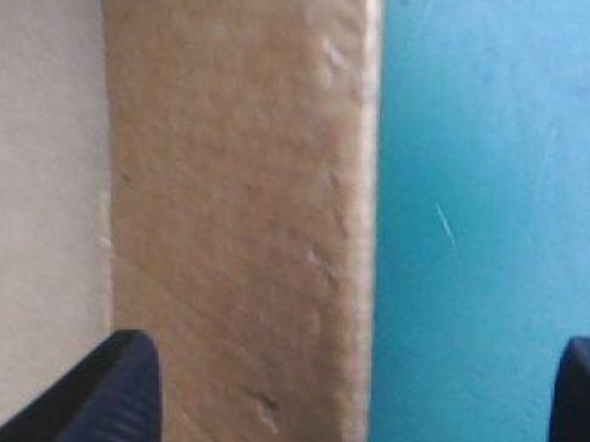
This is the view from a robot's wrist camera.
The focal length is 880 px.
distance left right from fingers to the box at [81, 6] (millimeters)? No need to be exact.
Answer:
67 millimetres to the left
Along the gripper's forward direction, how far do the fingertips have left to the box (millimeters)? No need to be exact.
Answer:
116 millimetres
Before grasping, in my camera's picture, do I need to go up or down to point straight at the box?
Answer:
Up
